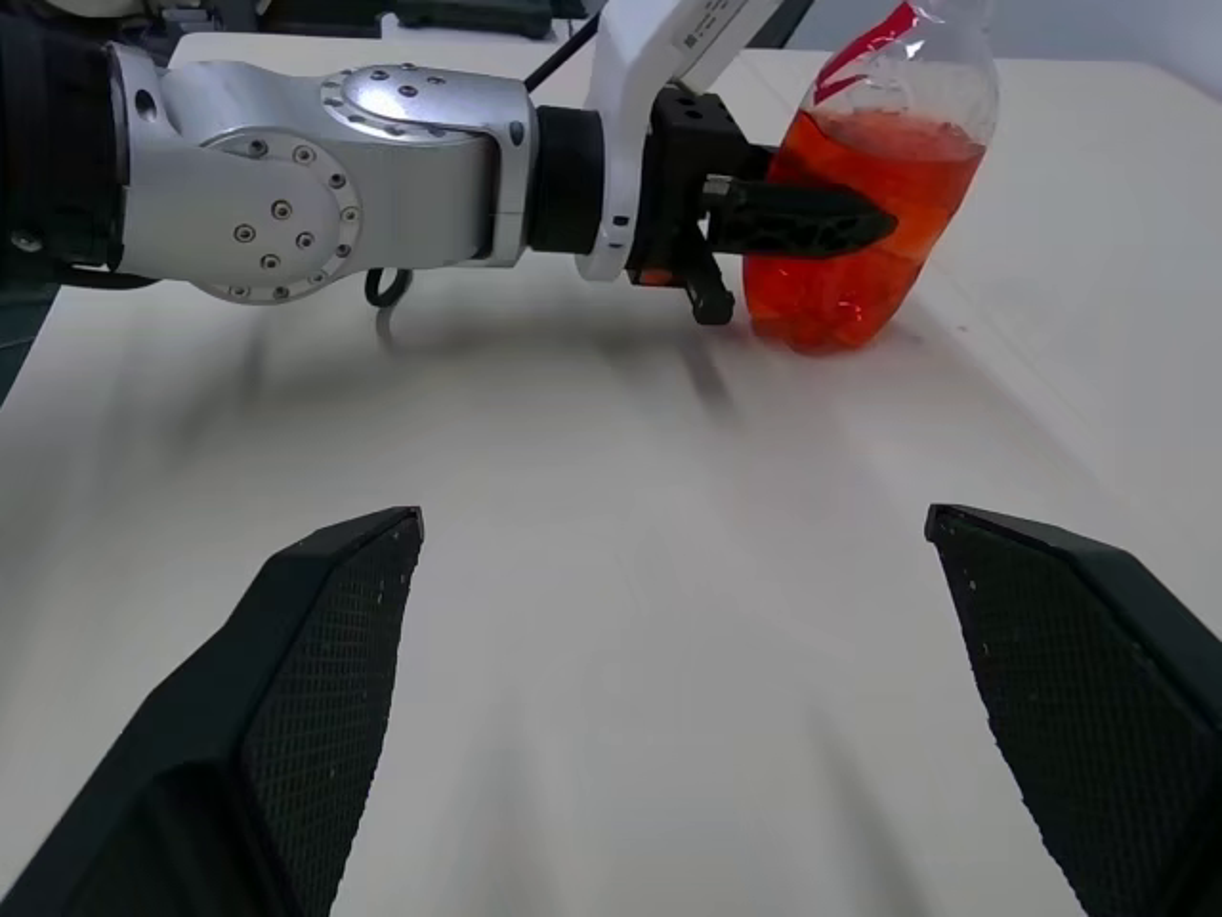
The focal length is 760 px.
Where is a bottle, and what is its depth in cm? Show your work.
Location: (869, 193)
Opposite edges: (786, 130), (957, 211)
Apparent span = √((957 - 786)² + (211 - 130)²) = 189 px
True span ≈ 7.6 cm
Distance = focal length · true span / apparent span = 760 · 7.6 / 189 = 30.6 cm
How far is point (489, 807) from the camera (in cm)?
18.9
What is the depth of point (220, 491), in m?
0.251
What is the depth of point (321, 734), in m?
0.070
